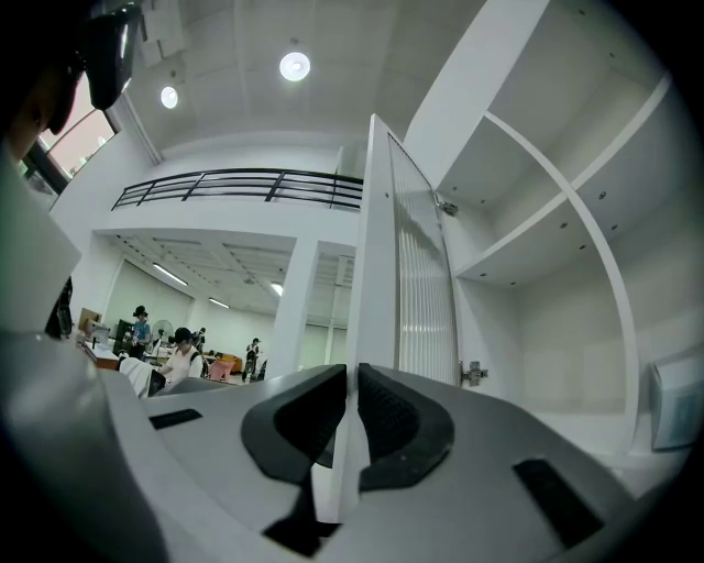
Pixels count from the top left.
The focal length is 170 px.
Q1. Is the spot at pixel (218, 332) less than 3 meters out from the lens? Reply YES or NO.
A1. NO

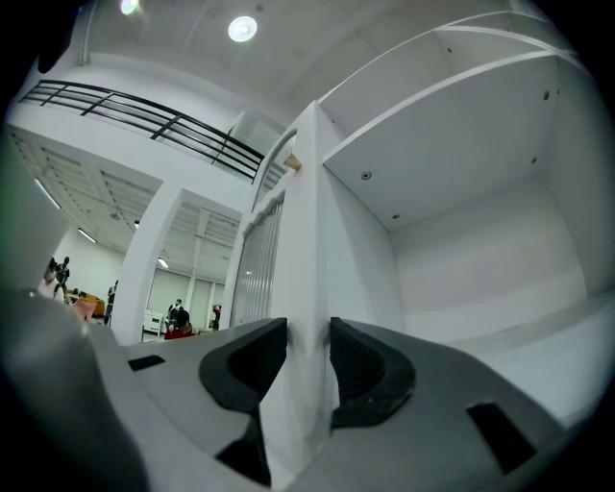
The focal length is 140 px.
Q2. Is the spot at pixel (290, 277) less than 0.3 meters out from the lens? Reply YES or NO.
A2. YES

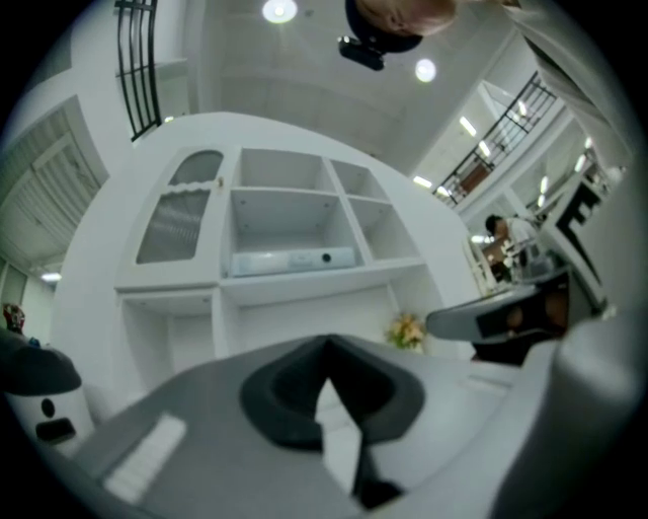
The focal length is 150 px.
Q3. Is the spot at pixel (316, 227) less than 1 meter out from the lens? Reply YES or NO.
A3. YES

